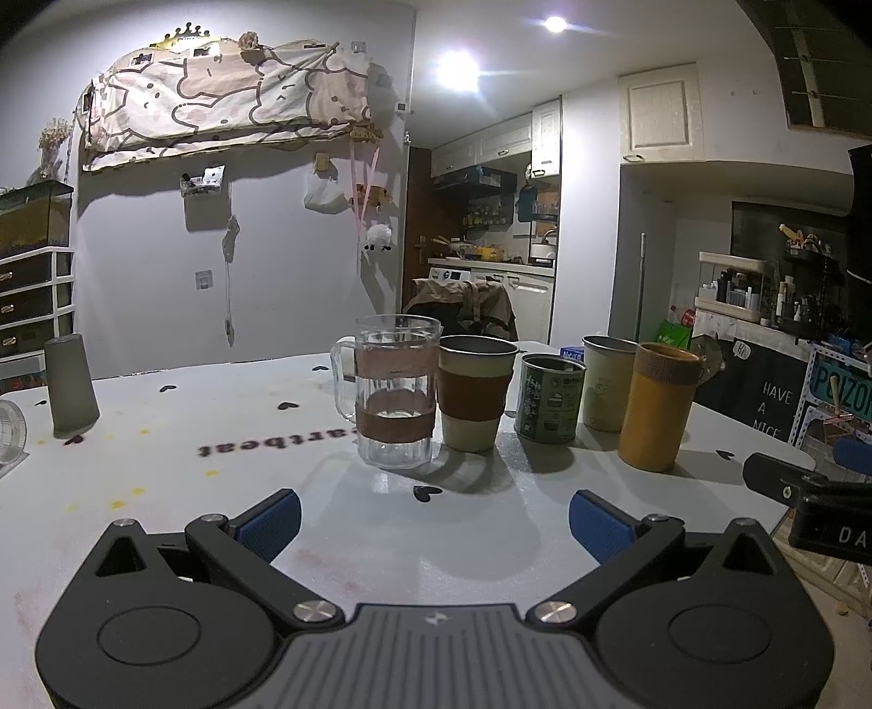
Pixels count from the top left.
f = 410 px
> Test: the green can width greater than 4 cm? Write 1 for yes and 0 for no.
1
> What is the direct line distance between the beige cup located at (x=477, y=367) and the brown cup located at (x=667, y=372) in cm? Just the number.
17.8
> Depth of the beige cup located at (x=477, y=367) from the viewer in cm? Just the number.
35.8
